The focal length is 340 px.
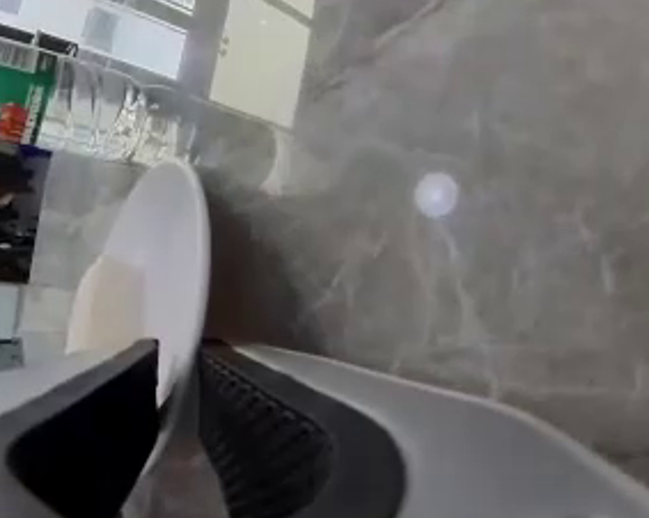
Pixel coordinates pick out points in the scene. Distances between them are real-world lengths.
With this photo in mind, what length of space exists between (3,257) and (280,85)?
9.906 feet

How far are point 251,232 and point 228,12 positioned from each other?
4.62 inches

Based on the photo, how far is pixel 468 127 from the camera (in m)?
0.09

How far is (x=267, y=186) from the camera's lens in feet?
0.42

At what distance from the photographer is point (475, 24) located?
0.08 m

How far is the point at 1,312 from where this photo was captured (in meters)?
1.98

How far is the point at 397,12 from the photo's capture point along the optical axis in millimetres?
94

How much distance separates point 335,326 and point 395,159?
5.0 cm

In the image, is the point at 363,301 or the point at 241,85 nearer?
the point at 363,301

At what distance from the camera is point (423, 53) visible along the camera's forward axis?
91 mm

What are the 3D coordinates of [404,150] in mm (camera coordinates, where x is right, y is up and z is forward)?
(23, 28, 96)

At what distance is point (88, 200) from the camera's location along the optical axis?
0.28m

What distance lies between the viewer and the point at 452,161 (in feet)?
0.30

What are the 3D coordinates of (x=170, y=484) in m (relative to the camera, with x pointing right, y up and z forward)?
(-0.064, -0.117, 0.156)

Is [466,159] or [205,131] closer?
[466,159]

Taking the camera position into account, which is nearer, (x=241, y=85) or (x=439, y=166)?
(x=439, y=166)

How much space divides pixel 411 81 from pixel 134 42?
0.899ft
